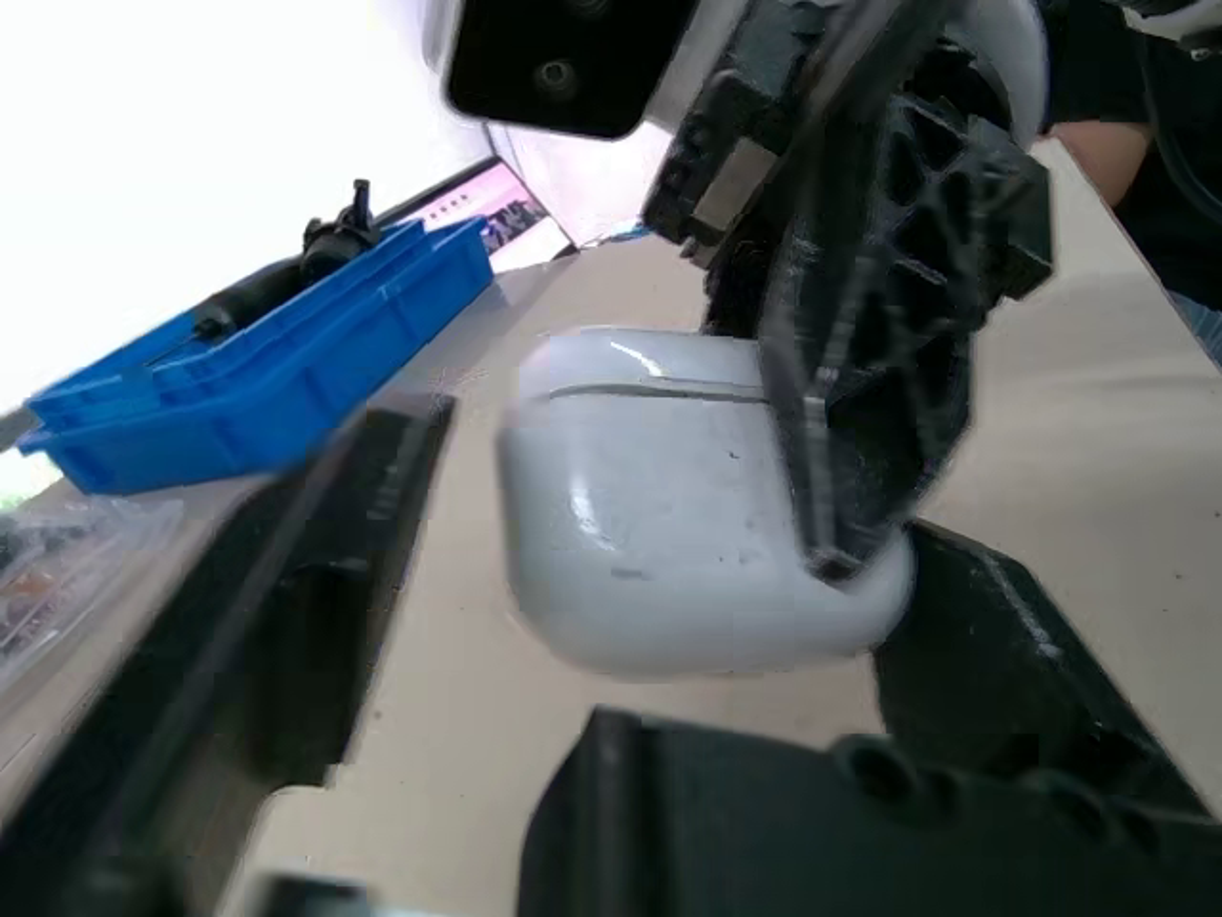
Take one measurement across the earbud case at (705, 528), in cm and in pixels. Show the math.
Physical span ≈ 4.0 cm
Endpoints: (694, 335), (715, 675)
Span in pixels = √((715 - 694)² + (675 - 335)²) = 341 px
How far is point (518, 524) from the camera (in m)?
0.08
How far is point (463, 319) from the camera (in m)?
0.62
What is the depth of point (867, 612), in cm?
8.4
